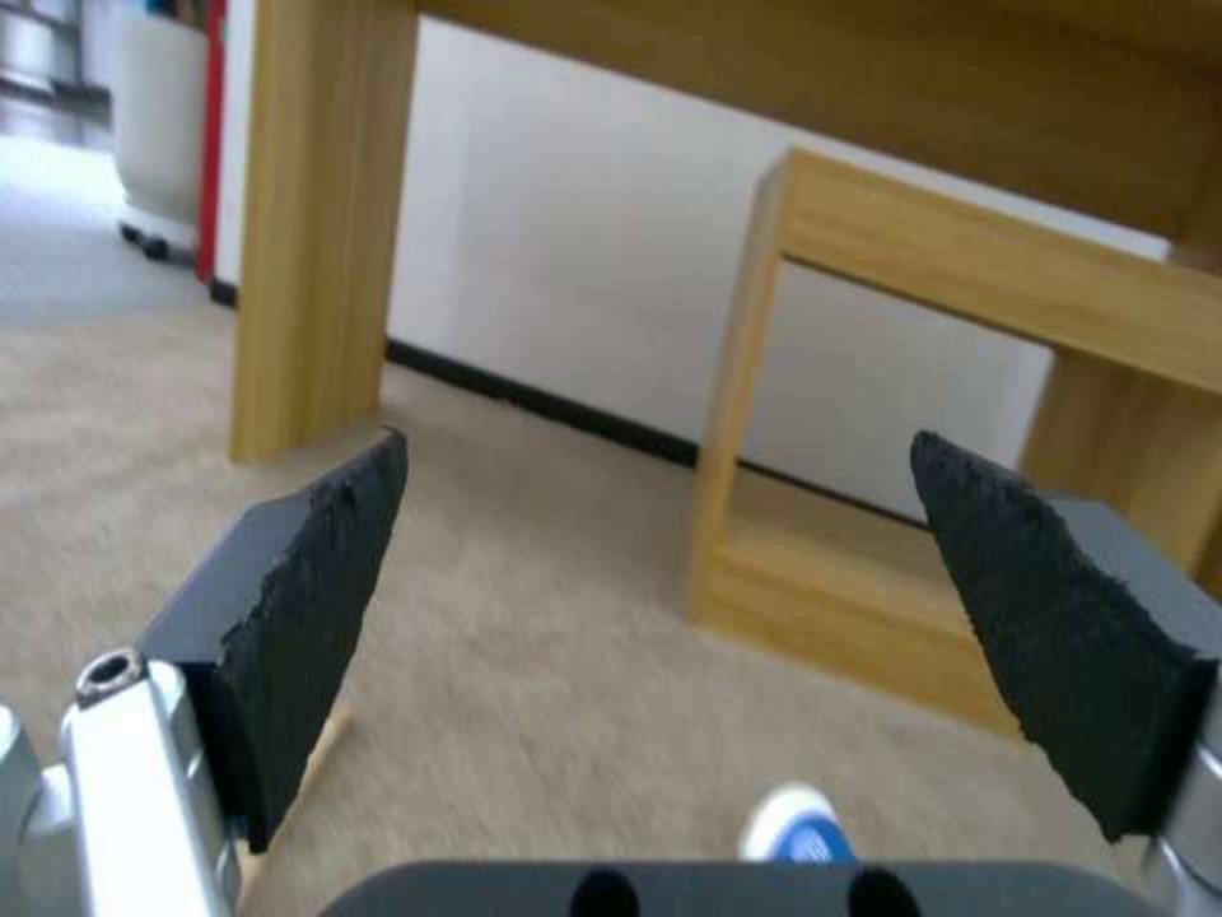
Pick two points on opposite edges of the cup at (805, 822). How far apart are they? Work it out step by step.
True size ~ 7.7 cm
Opposite edges: (746, 822), (839, 822)
Size in pixels = 839 - 746 = 93 px
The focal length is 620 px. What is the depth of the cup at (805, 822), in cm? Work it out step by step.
Depth = focal length * true size / size in pixels = 620 * 7.7 / 93 = 51.3 cm
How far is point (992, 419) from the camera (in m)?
1.44
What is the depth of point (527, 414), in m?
1.50
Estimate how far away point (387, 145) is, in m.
1.12
